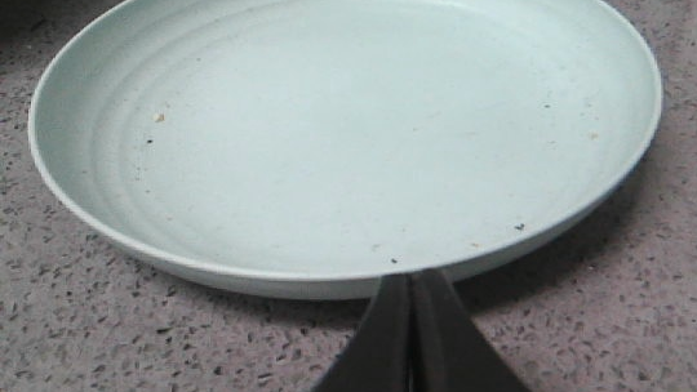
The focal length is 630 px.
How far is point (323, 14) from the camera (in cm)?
28.9
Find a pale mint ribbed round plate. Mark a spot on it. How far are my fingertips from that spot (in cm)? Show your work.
Where the fingertips would meet: pixel (421, 319), depth ~ 11.7 cm
Pale mint ribbed round plate: pixel (349, 111), depth ~ 23.3 cm
Forward = object depth - fingertip depth = 23.3 - 11.7 = 11.6 cm
Right of the fingertips ~ -2.6 cm
Down from the fingertips ~ -4.5 cm
Distance = sqrt(forward**2 + right**2 + down**2) = sqrt(11.6**2 + (-2.6)**2 + (-4.5)**2) = 12.7 cm
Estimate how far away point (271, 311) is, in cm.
16.6
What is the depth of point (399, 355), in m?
0.084
